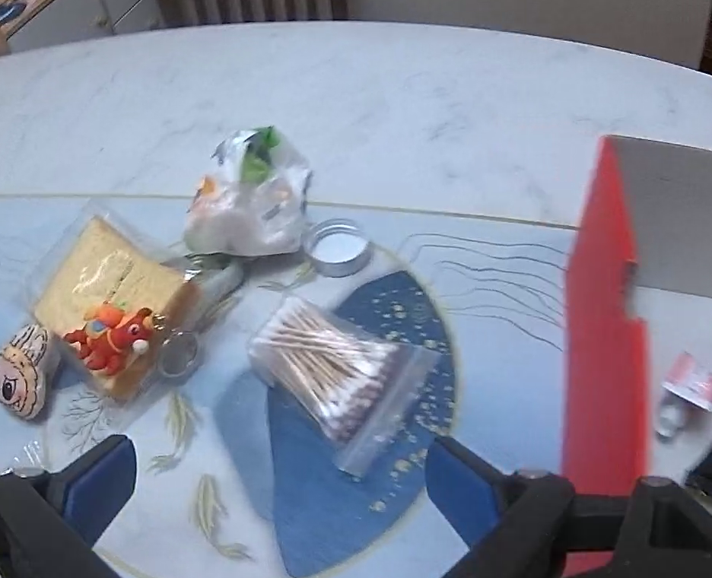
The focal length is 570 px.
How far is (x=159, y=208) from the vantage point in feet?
1.35

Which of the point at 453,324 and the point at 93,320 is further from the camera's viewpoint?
the point at 453,324

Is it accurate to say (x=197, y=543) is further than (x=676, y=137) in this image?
No

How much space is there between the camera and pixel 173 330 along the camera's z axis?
29.4 cm

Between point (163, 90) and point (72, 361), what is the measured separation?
1.054 feet

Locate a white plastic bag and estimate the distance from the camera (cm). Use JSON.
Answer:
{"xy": [250, 201], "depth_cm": 33.1}

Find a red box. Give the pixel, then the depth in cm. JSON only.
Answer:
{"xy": [604, 319], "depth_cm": 23.4}

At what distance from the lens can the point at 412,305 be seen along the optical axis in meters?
0.33

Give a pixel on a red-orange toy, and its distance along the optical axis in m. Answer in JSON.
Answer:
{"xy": [113, 338], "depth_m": 0.282}

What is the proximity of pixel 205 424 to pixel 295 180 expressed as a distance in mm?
191

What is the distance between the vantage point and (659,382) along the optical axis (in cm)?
28.4

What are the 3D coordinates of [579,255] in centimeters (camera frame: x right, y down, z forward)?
(12.5, -1.9, 29.8)

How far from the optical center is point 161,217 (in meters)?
0.40

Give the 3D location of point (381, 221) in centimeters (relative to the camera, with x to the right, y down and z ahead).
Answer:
(1.7, -4.5, 38.1)

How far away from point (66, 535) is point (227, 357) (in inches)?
10.18

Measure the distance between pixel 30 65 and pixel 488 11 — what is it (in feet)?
3.12

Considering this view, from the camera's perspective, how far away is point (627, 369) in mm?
189

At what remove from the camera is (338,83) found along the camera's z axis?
1.636 feet

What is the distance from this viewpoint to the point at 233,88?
0.51 meters

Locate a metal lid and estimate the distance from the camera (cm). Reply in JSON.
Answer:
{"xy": [335, 248], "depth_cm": 36.2}

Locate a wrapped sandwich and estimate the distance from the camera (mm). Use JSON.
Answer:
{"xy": [106, 273], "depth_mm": 317}

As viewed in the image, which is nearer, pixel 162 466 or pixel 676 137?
pixel 162 466
